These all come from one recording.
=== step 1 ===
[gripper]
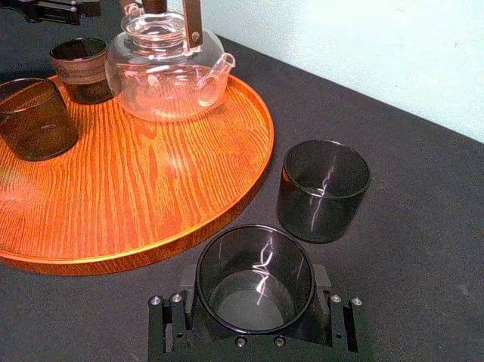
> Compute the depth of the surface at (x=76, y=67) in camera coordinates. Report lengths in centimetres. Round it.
34 centimetres
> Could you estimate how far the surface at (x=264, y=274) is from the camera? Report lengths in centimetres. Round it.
21 centimetres
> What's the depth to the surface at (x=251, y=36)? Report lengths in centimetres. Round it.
51 centimetres
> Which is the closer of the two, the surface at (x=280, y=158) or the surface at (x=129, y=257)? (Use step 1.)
the surface at (x=129, y=257)
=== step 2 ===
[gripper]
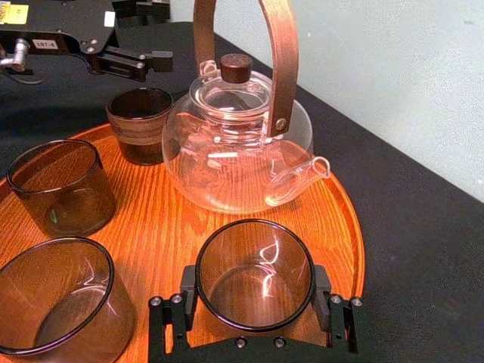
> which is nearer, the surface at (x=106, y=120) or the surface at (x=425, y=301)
the surface at (x=425, y=301)
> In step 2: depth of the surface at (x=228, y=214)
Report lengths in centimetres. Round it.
27 centimetres
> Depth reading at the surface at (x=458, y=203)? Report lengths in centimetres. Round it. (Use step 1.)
27 centimetres
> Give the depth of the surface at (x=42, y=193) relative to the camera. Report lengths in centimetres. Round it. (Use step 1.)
28 centimetres
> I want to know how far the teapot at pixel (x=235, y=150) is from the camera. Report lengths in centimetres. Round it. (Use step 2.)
24 centimetres
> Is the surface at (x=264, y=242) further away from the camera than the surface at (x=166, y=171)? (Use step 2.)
no
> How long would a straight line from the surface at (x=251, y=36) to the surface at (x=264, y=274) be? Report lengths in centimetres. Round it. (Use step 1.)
44 centimetres
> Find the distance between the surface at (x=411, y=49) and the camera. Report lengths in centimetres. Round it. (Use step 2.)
32 centimetres
